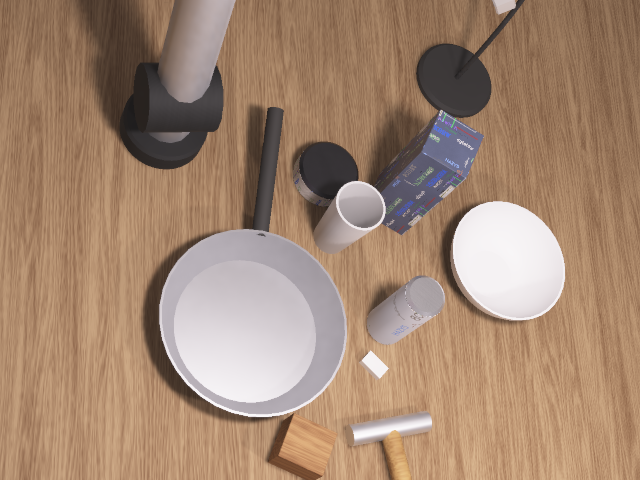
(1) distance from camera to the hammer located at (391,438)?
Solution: ~1.38 m
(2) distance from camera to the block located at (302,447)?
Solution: ~1.31 m
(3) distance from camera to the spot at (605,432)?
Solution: ~1.52 m
